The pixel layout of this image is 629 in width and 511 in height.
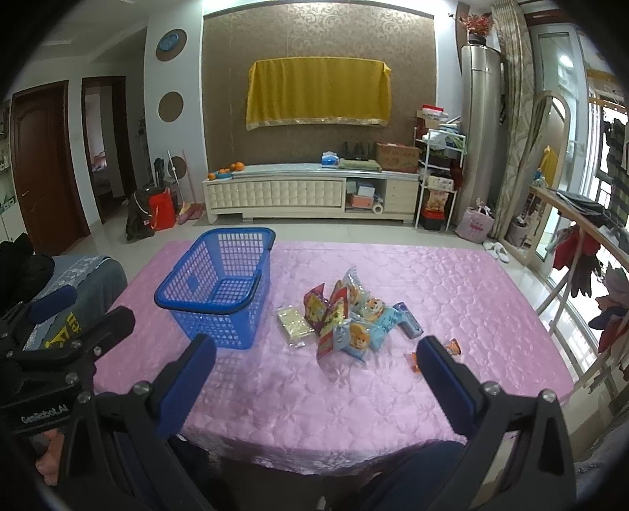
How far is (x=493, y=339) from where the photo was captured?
0.396 meters

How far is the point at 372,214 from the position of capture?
1813 millimetres

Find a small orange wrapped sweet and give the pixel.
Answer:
(452, 348)

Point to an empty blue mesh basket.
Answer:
(218, 287)

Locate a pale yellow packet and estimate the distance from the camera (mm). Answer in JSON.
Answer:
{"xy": [293, 320], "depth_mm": 456}

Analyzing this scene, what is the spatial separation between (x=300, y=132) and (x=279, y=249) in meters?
1.509

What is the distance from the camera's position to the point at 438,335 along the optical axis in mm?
427

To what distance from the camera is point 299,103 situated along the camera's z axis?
1563mm

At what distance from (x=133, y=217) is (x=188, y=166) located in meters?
0.698

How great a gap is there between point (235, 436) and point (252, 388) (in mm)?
87

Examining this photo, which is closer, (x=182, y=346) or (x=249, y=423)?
(x=249, y=423)

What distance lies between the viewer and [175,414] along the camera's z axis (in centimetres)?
6.5

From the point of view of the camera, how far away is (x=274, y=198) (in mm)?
1760

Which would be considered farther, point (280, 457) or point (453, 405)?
point (280, 457)

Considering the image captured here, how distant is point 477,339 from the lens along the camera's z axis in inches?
15.97

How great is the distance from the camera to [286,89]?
1.491 metres

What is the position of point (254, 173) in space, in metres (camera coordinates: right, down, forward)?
(-0.458, -0.693, 1.656)

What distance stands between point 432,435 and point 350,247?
0.540 m

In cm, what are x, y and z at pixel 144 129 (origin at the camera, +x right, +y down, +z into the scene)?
(-234.2, -187.4, 225.5)

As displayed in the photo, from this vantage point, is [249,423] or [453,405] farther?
[249,423]

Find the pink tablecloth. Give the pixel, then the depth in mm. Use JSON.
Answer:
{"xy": [452, 283], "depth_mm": 558}
